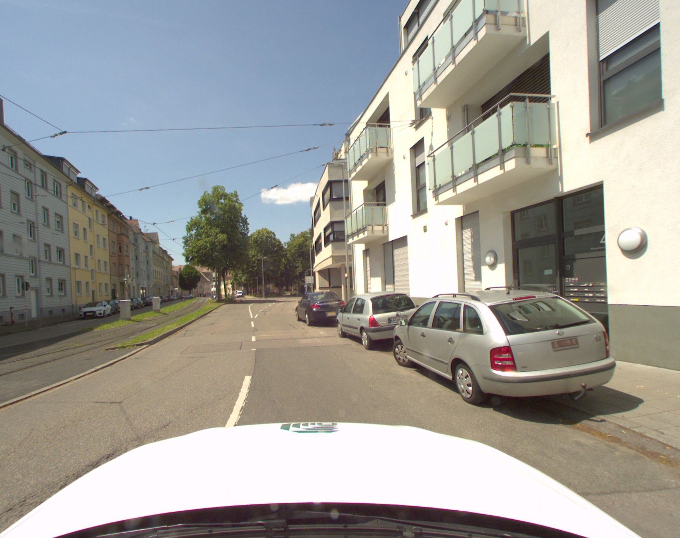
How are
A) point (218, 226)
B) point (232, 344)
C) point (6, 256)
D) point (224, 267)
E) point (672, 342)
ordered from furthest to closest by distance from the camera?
1. point (224, 267)
2. point (218, 226)
3. point (6, 256)
4. point (232, 344)
5. point (672, 342)

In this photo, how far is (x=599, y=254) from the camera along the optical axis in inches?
275

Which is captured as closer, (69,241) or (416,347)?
(416,347)

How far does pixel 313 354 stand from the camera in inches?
340

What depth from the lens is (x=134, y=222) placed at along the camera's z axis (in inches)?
2699

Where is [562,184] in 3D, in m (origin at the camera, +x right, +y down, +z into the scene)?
(4.33, -1.61, 7.51)

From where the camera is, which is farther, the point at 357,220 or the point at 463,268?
the point at 357,220

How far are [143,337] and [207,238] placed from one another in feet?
129

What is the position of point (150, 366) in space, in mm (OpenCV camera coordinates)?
(-4265, 2152, 7326)

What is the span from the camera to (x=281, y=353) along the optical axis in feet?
28.4

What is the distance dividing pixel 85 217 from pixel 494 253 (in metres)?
44.4

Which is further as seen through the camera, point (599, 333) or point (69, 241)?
point (69, 241)

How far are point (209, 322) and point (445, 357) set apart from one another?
673 inches

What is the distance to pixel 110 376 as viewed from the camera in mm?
6654

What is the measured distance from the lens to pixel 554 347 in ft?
14.2

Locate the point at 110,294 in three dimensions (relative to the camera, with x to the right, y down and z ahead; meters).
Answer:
(-32.25, 3.53, 45.77)

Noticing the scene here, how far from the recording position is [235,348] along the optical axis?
9.63 meters

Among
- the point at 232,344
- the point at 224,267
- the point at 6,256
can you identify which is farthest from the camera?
the point at 224,267

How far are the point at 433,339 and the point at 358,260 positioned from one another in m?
14.3

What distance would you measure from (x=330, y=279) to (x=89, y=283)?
28.7 metres

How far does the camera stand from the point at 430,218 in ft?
40.3

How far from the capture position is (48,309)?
1076 inches

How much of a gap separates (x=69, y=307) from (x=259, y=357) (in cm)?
3409
